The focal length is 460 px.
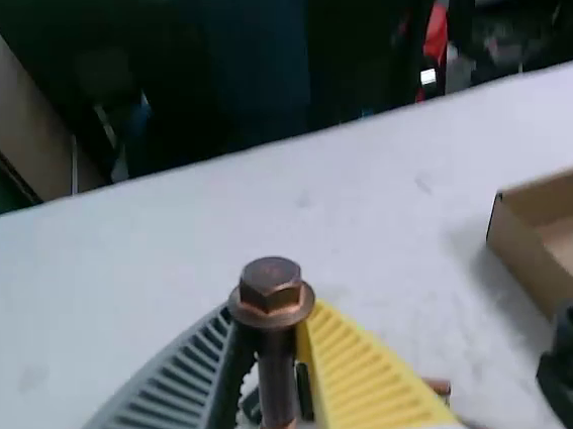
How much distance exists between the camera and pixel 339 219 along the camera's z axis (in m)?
0.464

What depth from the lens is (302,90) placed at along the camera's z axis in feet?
2.197

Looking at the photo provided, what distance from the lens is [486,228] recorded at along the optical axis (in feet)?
1.394

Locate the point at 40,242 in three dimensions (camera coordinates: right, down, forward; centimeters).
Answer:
(-27.9, 3.2, 52.5)

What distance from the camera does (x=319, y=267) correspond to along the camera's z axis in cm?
42.2

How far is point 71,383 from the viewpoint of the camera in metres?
0.387

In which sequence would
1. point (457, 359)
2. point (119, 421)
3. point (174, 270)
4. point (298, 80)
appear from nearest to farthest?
point (119, 421)
point (457, 359)
point (174, 270)
point (298, 80)

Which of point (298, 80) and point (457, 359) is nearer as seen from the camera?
point (457, 359)

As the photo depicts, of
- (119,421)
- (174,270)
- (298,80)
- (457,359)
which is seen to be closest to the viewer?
(119,421)

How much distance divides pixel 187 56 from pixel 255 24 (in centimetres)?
14.1

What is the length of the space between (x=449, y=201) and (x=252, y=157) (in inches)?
9.89

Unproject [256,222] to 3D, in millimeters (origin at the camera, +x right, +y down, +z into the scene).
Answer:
(-32, 9, 487)

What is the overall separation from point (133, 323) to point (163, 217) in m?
0.140

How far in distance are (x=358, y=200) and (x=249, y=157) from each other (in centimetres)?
17.3

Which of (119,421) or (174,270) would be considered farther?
(174,270)

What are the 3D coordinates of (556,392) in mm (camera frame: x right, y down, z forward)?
(88, 58, 146)

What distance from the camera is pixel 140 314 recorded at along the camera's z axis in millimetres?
421

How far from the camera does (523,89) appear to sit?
1.906 ft

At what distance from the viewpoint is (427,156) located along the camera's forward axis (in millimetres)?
517

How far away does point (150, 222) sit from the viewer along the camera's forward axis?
516mm

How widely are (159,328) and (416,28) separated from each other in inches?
27.69

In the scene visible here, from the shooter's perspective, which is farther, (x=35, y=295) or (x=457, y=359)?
(x=35, y=295)
